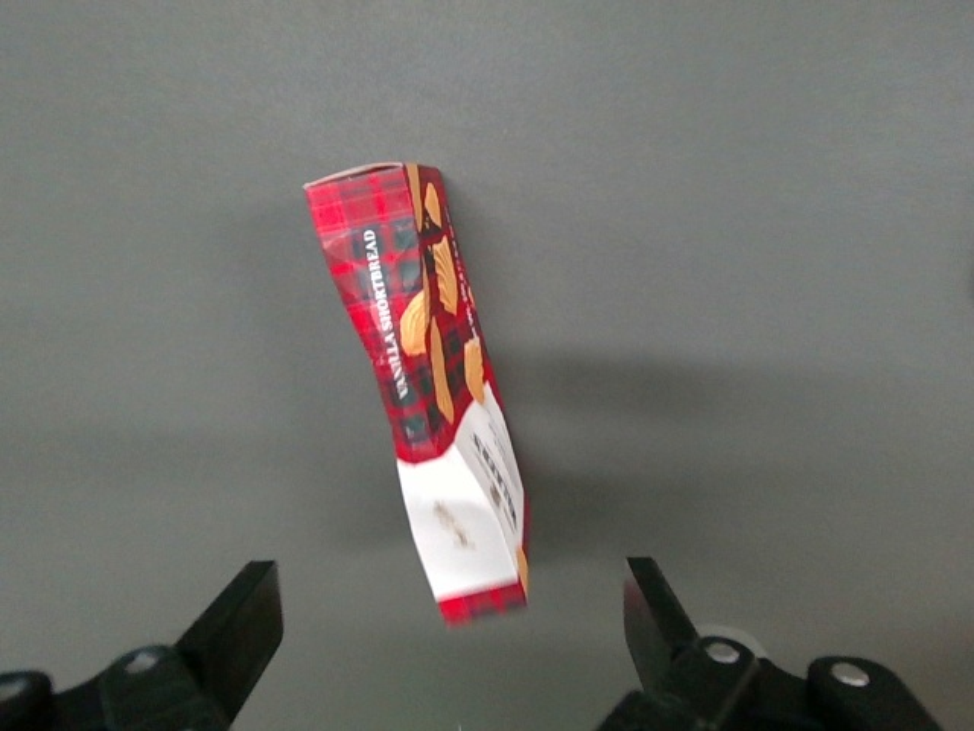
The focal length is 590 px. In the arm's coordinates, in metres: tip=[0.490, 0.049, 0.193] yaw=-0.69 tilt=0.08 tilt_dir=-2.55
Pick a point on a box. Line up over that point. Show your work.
Box: at (434, 389)
Going straight down, the gripper lands at: (471, 410)
Offset right in the image ≈ -0.014 m
Offset up in the image ≈ 0.021 m
Image right, in the arm's axes = (cos(yaw), sin(yaw)) = (cos(-0.69), sin(-0.69)) = (0.771, -0.637)
Image up, in the arm's axes = (-sin(yaw), cos(yaw)) = (0.637, 0.771)
Move = offset right × image right + offset up × image up = -0.014 × (0.771, -0.637) + 0.021 × (0.637, 0.771) = (0.003, 0.025) m
Goal = tip + move = (0.490, 0.049) + (0.003, 0.025) = (0.493, 0.074) m
Length of the move = √(0.003² + 0.025²) = 0.025 m
Already lined up (within 0.02 m)? 0.025 ≥ 0.02, so no
